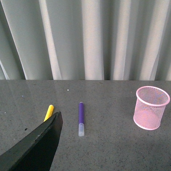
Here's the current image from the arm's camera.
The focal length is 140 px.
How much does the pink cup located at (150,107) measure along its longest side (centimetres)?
It comes to about 12.5 cm.

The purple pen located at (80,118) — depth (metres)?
About 0.436 m.

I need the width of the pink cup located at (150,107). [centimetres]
Probably around 7.5 cm.

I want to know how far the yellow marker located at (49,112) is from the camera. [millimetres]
Maybe 451 mm.

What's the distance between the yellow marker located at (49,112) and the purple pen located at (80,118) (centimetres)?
My estimate is 10.5 cm.

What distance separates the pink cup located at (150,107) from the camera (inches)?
I'd estimate 14.4 in.

